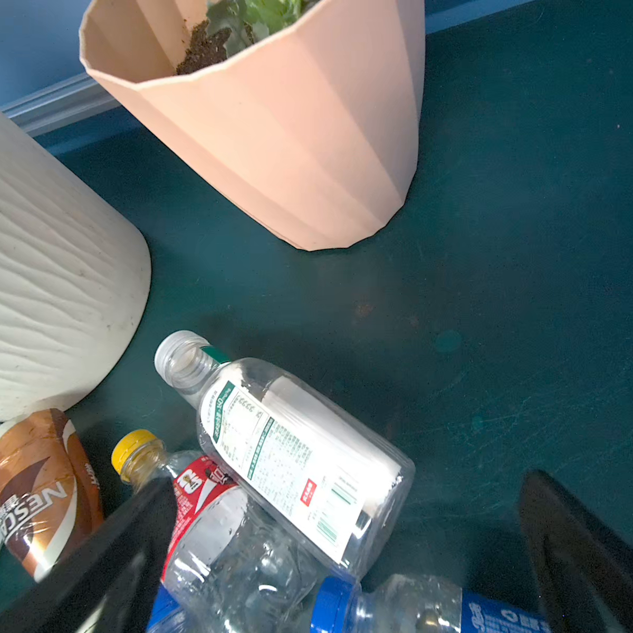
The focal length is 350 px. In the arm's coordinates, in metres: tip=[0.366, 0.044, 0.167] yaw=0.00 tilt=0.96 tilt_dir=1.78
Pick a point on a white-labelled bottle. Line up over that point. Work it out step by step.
White-labelled bottle: at (299, 455)
Spot straight below the gripper: (391, 485)
Gap right in the image ≈ -0.047 m
Gap up in the image ≈ 0.014 m
Image right, in the arm's axes = (cos(yaw), sin(yaw)) = (cos(0.00), sin(0.00)) = (1.000, 0.000)
Image up, in the arm's axes = (-sin(yaw), cos(yaw)) = (0.000, 1.000)
Move = gap right · image right + gap up · image up = -0.047 · (1.000, 0.000) + 0.014 · (0.000, 1.000) = (-0.047, 0.014) m
Target = tip + move = (0.366, 0.044) + (-0.047, 0.014) = (0.319, 0.058) m
Length of the move = √((-0.047)² + 0.014²) = 0.049 m
Lined up before moving (within 0.02 m)? 0.049 ≥ 0.02, so no
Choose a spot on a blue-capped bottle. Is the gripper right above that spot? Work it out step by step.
Blue-capped bottle: at (420, 608)
Spot straight below the gripper: (391, 485)
Gap right in the image ≈ 0.009 m
Gap up in the image ≈ -0.048 m
Image right, in the arm's axes = (cos(yaw), sin(yaw)) = (cos(0.00), sin(0.00)) = (1.000, 0.000)
Image up, in the arm's axes = (-sin(yaw), cos(yaw)) = (0.000, 1.000)
Move = gap right · image right + gap up · image up = 0.009 · (1.000, 0.000) + (-0.048) · (0.000, 1.000) = (0.009, -0.048) m
Target = tip + move = (0.366, 0.044) + (0.009, -0.048) = (0.375, -0.004) m
Length of the move = √(0.009² + (-0.048)²) = 0.049 m
Lined up (within 0.02 m)? 0.049 ≥ 0.02, so no
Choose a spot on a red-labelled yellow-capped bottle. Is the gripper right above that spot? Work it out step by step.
Red-labelled yellow-capped bottle: at (212, 509)
Spot straight below the gripper: (391, 485)
Gap right in the image ≈ -0.106 m
Gap up in the image ≈ -0.011 m
Image right, in the arm's axes = (cos(yaw), sin(yaw)) = (cos(0.00), sin(0.00)) = (1.000, 0.000)
Image up, in the arm's axes = (-sin(yaw), cos(yaw)) = (0.000, 1.000)
Move = gap right · image right + gap up · image up = -0.106 · (1.000, 0.000) + (-0.011) · (0.000, 1.000) = (-0.106, -0.011) m
Target = tip + move = (0.366, 0.044) + (-0.106, -0.011) = (0.260, 0.033) m
Length of the move = √((-0.106)² + (-0.011)²) = 0.107 m
Lined up (within 0.02 m)? 0.107 ≥ 0.02, so no
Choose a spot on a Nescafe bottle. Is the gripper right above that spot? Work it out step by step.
Nescafe bottle: at (42, 494)
Spot straight below the gripper: (391, 485)
Gap right in the image ≈ -0.244 m
Gap up in the image ≈ -0.003 m
Image right, in the arm's axes = (cos(yaw), sin(yaw)) = (cos(0.00), sin(0.00)) = (1.000, 0.000)
Image up, in the arm's axes = (-sin(yaw), cos(yaw)) = (0.000, 1.000)
Move = gap right · image right + gap up · image up = -0.244 · (1.000, 0.000) + (-0.003) · (0.000, 1.000) = (-0.244, -0.003) m
Target = tip + move = (0.366, 0.044) + (-0.244, -0.003) = (0.122, 0.041) m
Length of the move = √((-0.244)² + (-0.003)²) = 0.244 m
Lined up (within 0.02 m)? 0.244 ≥ 0.02, so no
